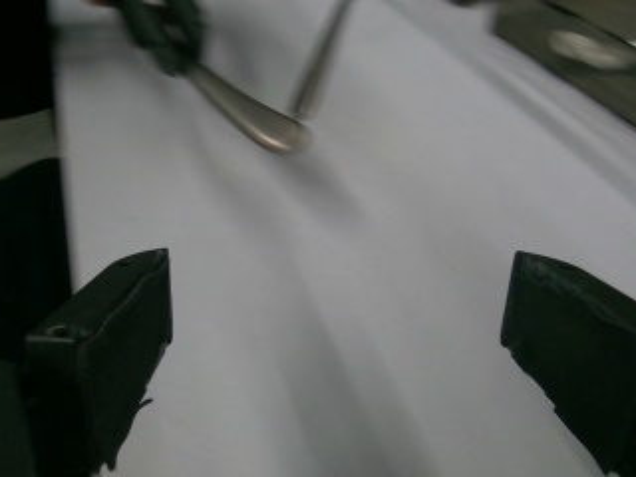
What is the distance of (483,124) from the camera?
0.22 metres

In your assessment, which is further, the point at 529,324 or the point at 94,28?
the point at 94,28

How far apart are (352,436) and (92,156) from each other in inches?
8.09

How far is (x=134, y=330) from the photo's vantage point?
0.239 feet

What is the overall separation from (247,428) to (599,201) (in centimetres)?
16.4

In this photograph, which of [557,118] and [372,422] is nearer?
[372,422]

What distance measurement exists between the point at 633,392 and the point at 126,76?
311 mm

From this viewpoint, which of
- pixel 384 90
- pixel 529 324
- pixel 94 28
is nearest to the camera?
pixel 529 324

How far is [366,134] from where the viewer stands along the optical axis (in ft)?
0.73

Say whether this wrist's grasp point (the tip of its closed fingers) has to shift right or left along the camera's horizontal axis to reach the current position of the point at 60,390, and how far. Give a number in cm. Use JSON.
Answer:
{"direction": "left", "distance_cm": 3.9}

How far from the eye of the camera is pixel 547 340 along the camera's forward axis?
0.08 metres

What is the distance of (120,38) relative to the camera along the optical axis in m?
0.32

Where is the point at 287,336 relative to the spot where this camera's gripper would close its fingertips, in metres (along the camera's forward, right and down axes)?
(0.051, -0.014, 0.031)

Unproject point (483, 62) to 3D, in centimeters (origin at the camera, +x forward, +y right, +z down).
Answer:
(24.4, 9.2, -9.8)

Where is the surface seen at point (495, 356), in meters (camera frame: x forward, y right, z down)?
(0.150, 0.060, 0.040)

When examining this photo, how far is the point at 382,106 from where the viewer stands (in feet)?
0.77

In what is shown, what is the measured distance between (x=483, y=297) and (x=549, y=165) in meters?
0.07

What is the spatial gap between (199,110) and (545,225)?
19.1 cm

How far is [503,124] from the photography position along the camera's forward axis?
0.21 meters

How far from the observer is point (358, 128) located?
22.6cm

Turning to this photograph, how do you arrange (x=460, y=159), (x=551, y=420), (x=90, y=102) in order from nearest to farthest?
1. (x=551, y=420)
2. (x=460, y=159)
3. (x=90, y=102)

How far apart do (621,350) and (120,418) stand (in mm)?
79

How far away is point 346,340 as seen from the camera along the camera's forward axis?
160mm

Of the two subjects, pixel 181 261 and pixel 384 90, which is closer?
pixel 181 261

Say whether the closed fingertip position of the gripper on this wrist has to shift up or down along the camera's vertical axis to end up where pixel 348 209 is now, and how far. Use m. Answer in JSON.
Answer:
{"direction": "up", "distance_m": 0.020}

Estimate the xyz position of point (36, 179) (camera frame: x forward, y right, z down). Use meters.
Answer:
(0.316, -0.214, -0.045)

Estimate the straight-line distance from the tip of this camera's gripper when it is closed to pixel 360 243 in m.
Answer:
0.07
